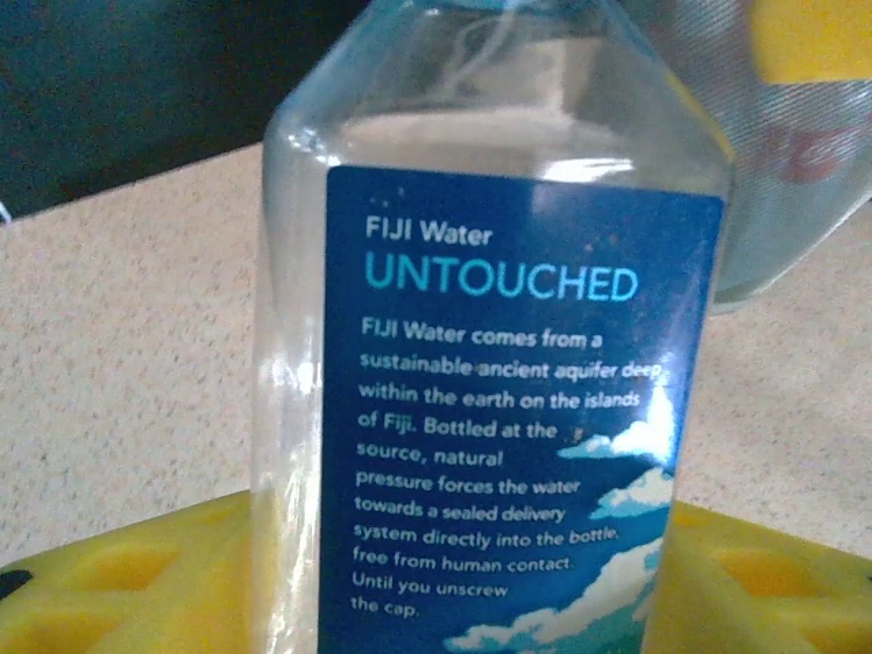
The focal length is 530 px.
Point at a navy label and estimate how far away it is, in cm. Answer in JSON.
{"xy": [512, 320], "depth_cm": 5.0}
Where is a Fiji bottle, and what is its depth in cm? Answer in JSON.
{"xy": [495, 180], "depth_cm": 4.9}
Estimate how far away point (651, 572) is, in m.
0.063
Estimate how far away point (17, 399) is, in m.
0.326
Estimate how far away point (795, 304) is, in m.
0.482
